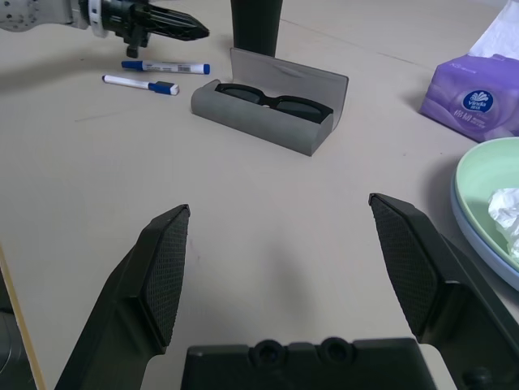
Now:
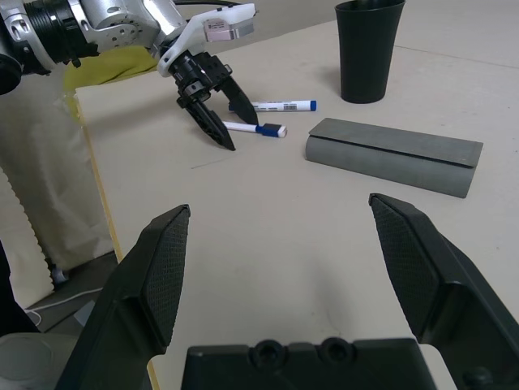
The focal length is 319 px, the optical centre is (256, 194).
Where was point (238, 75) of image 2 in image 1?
hidden
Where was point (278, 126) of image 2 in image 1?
[170, 84]
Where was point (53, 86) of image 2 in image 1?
out of view
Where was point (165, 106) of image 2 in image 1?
[49, 56]
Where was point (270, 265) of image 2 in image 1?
[147, 204]
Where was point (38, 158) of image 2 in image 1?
out of view
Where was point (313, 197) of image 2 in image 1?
[194, 148]
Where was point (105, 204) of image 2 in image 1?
out of view
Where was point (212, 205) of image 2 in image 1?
[94, 154]
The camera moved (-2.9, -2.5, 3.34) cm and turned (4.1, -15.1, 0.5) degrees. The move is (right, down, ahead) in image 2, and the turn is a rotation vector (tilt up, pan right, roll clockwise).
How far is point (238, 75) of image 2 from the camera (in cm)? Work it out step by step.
Same point in image 1: hidden, so can't triangulate
Depth by eye ≈ 60.5 cm
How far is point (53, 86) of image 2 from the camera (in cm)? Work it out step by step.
Same point in image 1: out of view, so can't triangulate
Depth by eye ≈ 98.2 cm
